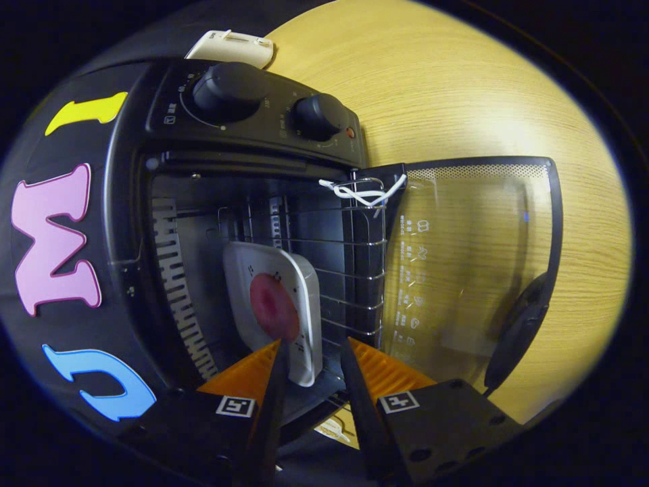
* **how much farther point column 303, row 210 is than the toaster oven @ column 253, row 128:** 4.5 inches
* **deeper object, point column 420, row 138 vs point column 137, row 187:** point column 420, row 138
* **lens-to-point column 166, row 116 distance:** 2.4 inches
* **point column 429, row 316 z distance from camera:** 7.1 inches
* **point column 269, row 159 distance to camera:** 4.3 inches
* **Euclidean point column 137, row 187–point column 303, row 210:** 6.1 inches
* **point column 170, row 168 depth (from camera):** 2.8 inches
